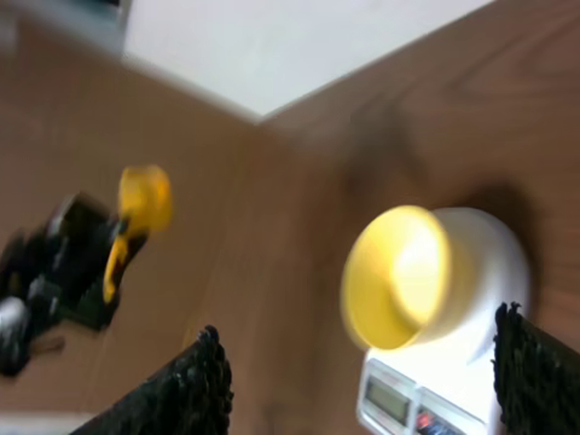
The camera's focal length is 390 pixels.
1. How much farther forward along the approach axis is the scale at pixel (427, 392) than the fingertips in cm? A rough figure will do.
17
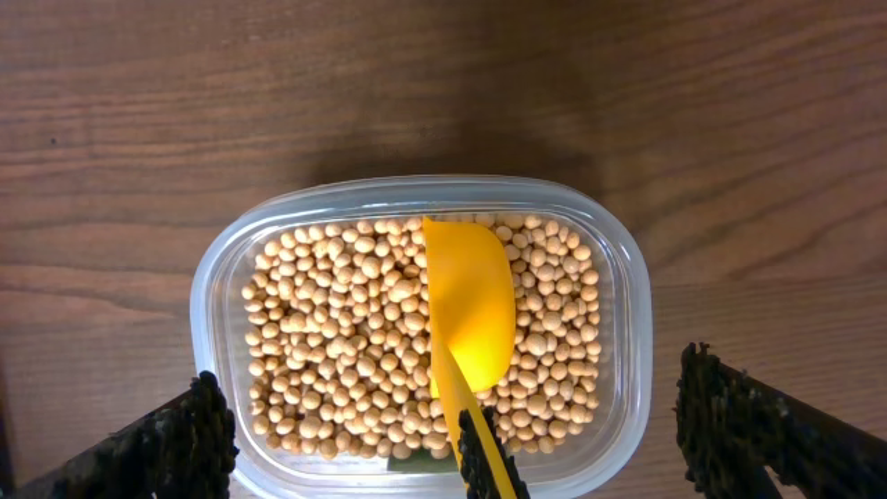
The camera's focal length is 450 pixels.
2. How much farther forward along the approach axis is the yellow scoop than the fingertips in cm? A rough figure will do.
6
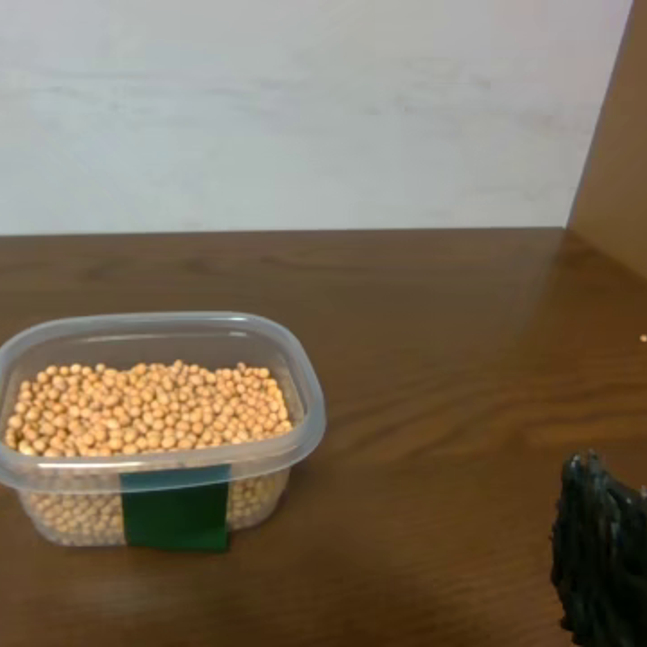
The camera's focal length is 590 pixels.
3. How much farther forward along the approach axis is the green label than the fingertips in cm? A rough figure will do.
13
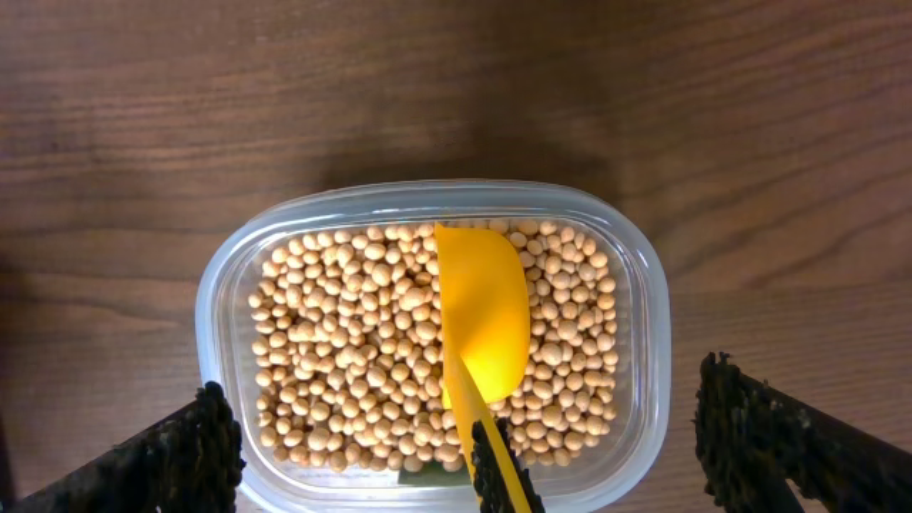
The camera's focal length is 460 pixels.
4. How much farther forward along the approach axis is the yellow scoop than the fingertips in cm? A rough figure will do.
6
